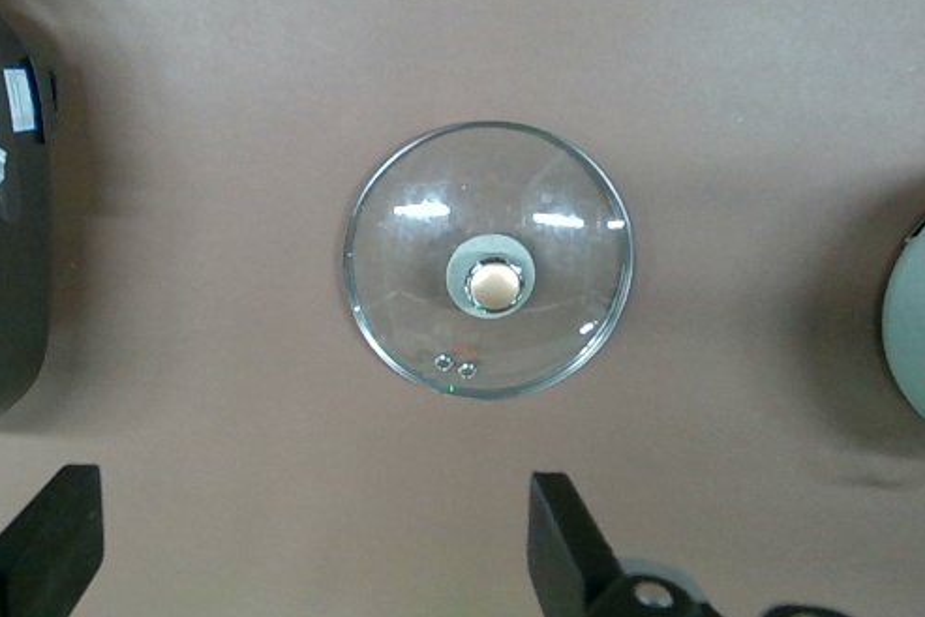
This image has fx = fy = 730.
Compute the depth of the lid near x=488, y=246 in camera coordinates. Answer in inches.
It's about 22.7 in away.
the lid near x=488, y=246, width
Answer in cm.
Just about 24.0 cm.
